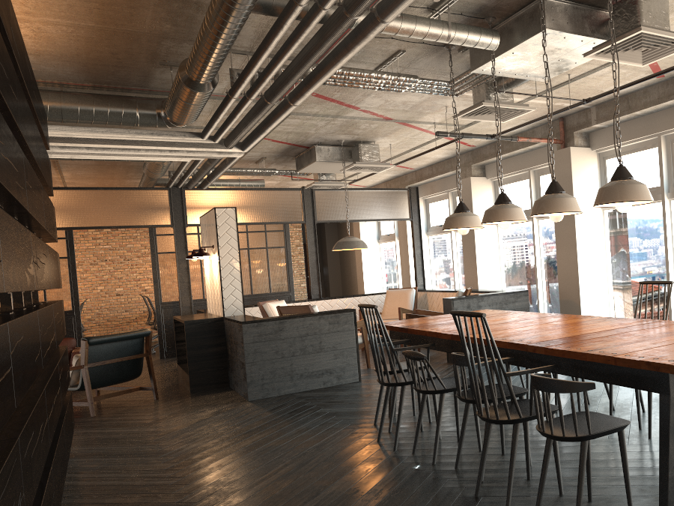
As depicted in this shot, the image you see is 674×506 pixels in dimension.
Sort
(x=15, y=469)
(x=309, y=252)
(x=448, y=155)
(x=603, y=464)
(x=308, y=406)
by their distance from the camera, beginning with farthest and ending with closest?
(x=309, y=252) → (x=448, y=155) → (x=308, y=406) → (x=603, y=464) → (x=15, y=469)

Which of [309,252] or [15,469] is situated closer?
[15,469]

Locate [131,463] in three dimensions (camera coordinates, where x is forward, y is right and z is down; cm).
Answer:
(519, -139, 153)

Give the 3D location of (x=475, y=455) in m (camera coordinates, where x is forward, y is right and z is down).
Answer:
(4.02, 0.87, 1.33)

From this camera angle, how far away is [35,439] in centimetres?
303

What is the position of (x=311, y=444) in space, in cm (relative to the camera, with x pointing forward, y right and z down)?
(496, -17, 143)

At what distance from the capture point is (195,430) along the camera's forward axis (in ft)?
19.7

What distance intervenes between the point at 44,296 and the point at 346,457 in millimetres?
8283

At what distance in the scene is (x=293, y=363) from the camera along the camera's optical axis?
7163 mm

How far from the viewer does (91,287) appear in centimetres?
1526

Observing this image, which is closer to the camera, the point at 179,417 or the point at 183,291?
the point at 179,417

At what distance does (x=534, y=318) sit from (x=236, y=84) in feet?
9.49

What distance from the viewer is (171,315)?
39.4 ft

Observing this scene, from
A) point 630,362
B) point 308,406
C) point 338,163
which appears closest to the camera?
point 630,362

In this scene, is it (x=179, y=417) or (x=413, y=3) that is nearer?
(x=413, y=3)

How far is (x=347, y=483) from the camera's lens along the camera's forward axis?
155 inches

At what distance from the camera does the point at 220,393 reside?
770 centimetres

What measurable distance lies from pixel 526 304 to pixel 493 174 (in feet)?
9.71

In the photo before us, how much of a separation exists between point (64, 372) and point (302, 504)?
95.8 inches

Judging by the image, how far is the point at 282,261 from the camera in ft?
41.2

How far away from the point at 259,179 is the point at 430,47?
7.13m

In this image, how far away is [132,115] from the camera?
667 centimetres

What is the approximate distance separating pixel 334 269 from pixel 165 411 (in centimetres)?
1148
